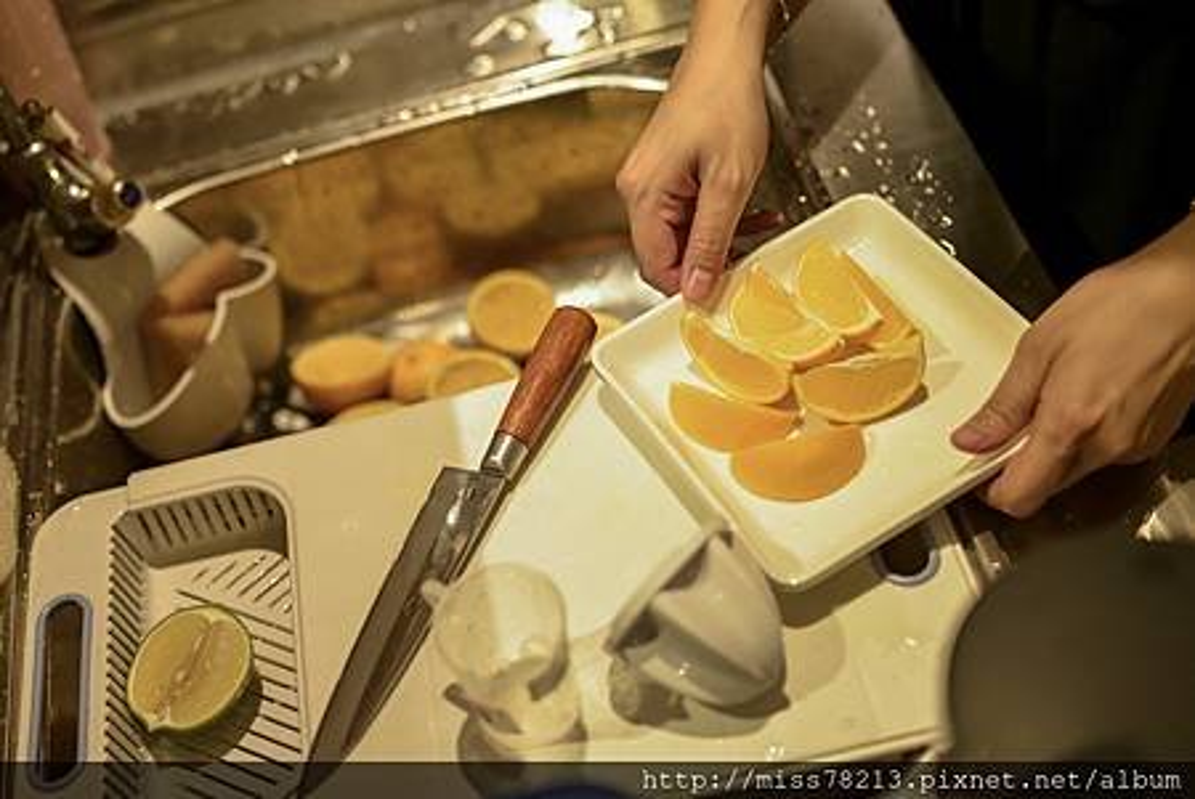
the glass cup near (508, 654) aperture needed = 2.1 inches.
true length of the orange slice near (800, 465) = 2.4 inches.
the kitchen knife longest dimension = 10.3 inches.
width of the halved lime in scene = 2.0 inches.
